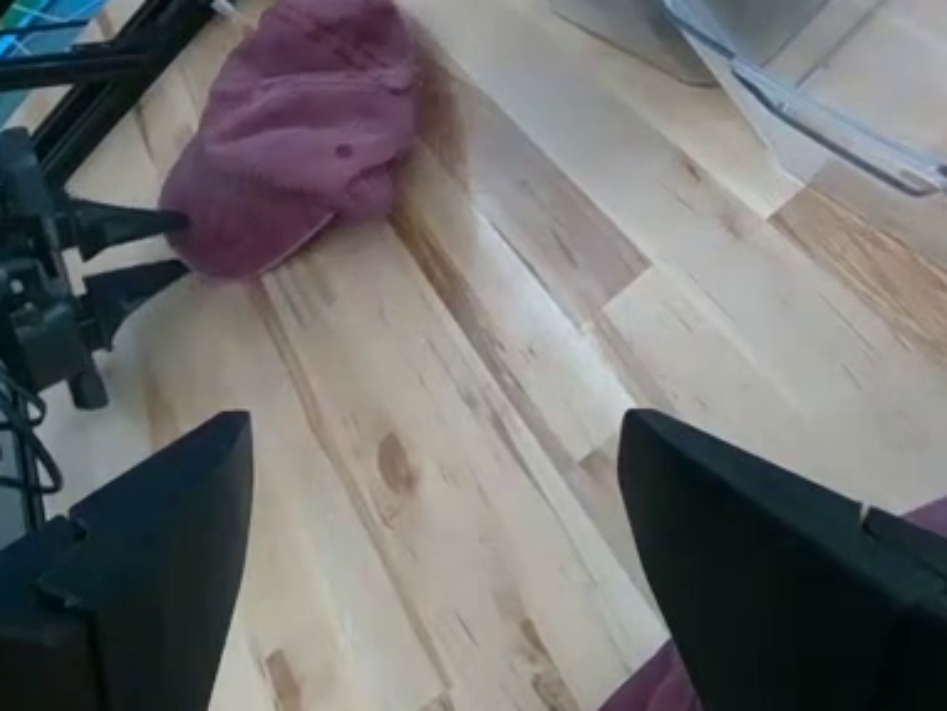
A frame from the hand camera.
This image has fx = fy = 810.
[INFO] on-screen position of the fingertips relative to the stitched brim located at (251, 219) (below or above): below
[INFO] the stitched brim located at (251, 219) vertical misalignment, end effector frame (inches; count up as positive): -2.6
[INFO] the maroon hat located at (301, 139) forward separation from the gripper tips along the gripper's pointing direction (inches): 14.2
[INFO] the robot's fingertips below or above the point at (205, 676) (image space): above
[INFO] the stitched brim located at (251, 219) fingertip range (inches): 15.2
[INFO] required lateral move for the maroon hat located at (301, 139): left
